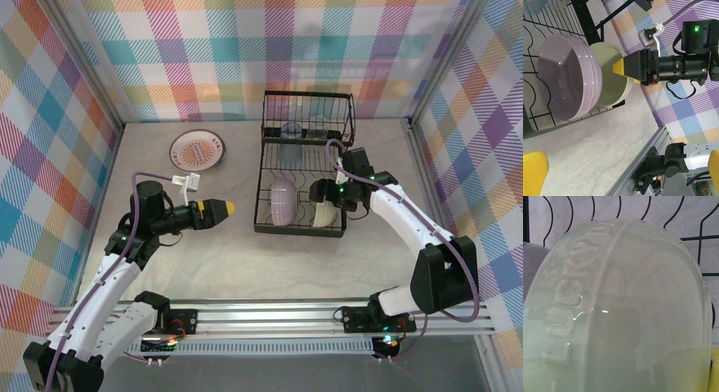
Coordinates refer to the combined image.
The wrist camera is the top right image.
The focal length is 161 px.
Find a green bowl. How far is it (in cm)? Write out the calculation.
Position in the image: (610, 79)
Edge pixels: (608, 42), (615, 104)
Span in the image = √((615 - 608)² + (104 - 42)²) = 62 px
Real span ≈ 14.2 cm
Distance from the camera = focal length × real span / span in the image = 161 × 14.2 / 62 = 36.9 cm
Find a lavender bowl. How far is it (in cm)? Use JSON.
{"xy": [565, 77], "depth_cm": 33.7}
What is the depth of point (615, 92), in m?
0.384
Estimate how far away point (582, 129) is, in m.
0.398
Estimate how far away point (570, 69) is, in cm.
32.6
